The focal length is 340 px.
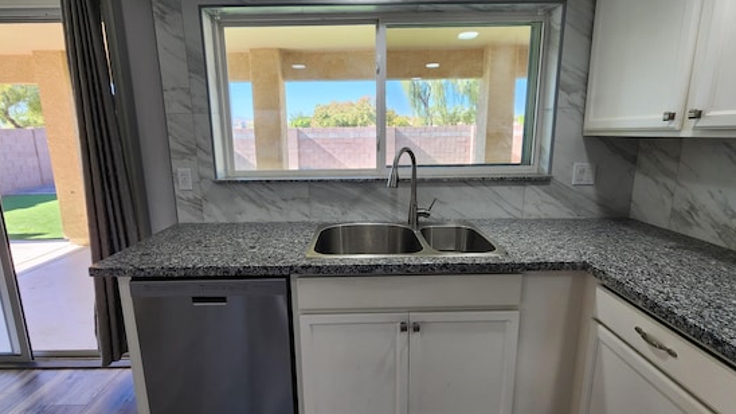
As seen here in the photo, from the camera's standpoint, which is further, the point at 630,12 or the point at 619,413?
the point at 630,12

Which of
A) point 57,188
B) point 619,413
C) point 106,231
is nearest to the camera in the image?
point 619,413

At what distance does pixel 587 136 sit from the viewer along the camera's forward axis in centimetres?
183

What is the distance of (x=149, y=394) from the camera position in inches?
54.0

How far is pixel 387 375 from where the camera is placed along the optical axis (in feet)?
4.59

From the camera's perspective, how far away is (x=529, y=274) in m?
1.34

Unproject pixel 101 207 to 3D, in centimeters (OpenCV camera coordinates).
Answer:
(-137, 0, 169)

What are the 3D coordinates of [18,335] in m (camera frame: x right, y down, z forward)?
(-2.16, 0.79, 2.02)

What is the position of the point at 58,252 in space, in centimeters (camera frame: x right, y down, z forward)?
(-316, 46, 334)

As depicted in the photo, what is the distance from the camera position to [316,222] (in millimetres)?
1902

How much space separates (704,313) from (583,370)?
58 centimetres

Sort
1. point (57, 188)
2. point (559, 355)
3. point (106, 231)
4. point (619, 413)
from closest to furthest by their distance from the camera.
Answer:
point (619, 413)
point (559, 355)
point (106, 231)
point (57, 188)

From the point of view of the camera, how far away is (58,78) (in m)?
2.02

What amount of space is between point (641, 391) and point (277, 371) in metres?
1.26

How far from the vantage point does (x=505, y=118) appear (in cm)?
196

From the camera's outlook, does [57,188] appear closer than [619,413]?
No

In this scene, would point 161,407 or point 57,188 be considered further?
point 57,188

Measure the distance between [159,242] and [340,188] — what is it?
93 centimetres

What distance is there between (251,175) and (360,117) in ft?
2.33

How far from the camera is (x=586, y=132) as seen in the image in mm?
1793

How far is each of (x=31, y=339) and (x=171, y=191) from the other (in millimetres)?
1477

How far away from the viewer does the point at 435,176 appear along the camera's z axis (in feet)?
6.29

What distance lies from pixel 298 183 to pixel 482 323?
3.77 feet
